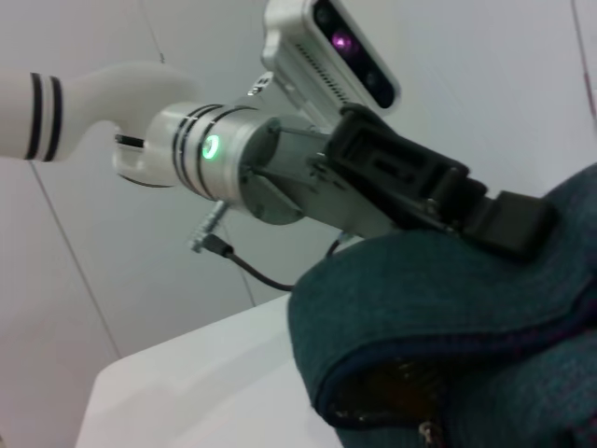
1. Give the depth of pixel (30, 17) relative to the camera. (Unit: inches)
Pixel (30, 17) is at a depth of 42.4 in.
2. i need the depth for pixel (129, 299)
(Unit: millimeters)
Pixel (129, 299) appears at a camera distance of 1292 mm.
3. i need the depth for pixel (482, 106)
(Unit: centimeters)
Pixel (482, 106) has a depth from the camera of 71.0 cm.
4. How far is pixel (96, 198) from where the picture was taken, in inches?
From the lens, pixel (96, 198) is about 47.7 in away.
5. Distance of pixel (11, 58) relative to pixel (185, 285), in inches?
The Euclidean distance from pixel (185, 285) to pixel (11, 58) measures 22.8 in.
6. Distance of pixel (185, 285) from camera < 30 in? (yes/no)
No
